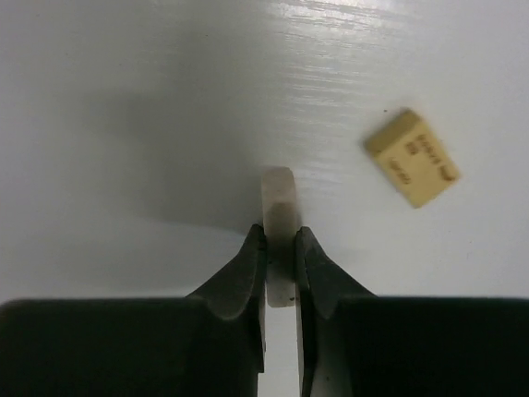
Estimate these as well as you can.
> Give me the width of the tan block near (411, 158), please. A rough figure will do.
2 centimetres
